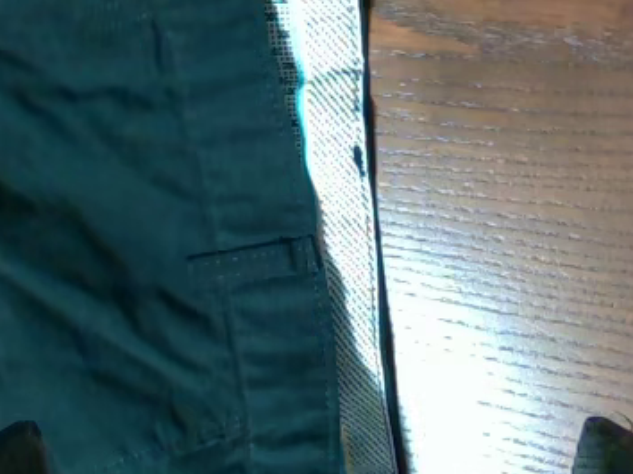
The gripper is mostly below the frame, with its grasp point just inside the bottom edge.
how far in front of the tool tip is the dark fabric at pixel [31, 254], along the approach
1. 14cm
2. 6cm
1
I need to line up with the dark fabric at pixel [31, 254]. How far sideways?
1. 11cm right
2. 11cm left
2
